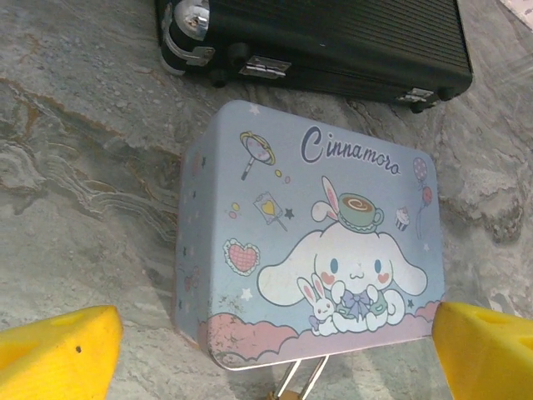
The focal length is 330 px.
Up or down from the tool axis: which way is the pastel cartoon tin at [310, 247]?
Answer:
down
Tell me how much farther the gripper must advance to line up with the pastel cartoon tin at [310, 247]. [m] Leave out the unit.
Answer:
0.078
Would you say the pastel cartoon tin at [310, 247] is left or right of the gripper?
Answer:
right
